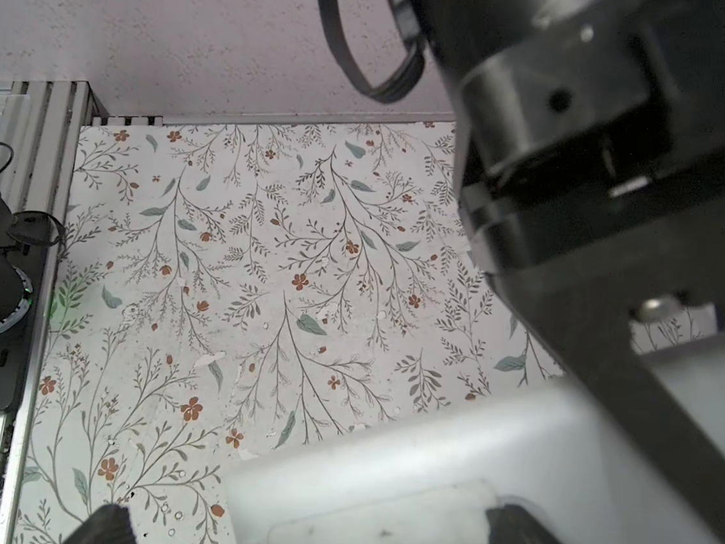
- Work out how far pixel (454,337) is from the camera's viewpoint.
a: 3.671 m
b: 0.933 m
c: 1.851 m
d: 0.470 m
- d: 0.470 m
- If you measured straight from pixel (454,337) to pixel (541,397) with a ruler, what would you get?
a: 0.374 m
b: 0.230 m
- a: 0.374 m
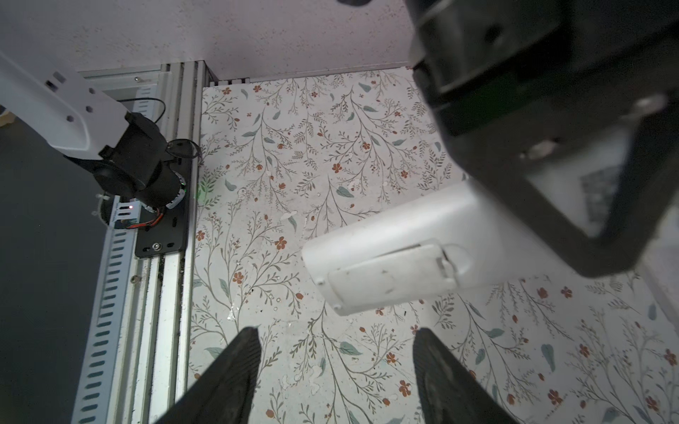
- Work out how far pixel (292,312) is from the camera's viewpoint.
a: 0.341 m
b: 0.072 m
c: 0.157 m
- a: 0.341 m
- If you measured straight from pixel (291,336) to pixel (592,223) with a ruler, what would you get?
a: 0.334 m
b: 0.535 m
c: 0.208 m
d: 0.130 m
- a: 0.334 m
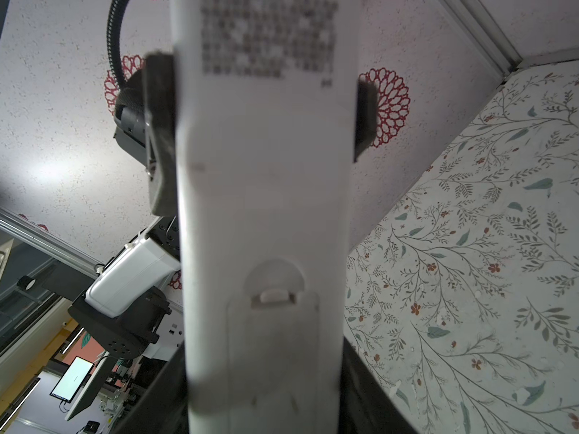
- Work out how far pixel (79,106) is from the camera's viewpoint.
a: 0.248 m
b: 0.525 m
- b: 0.525 m
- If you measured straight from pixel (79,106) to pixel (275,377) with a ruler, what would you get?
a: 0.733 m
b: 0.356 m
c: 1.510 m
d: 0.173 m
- a: 0.733 m
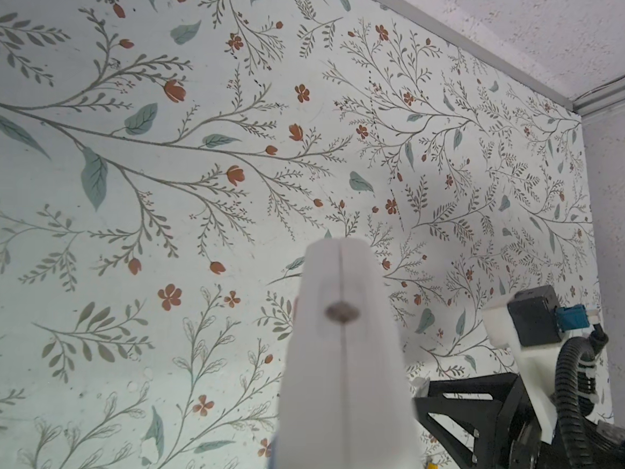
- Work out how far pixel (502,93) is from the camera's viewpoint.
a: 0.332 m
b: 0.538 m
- b: 0.538 m
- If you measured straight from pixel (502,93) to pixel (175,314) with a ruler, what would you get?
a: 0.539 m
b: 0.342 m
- a: 0.539 m
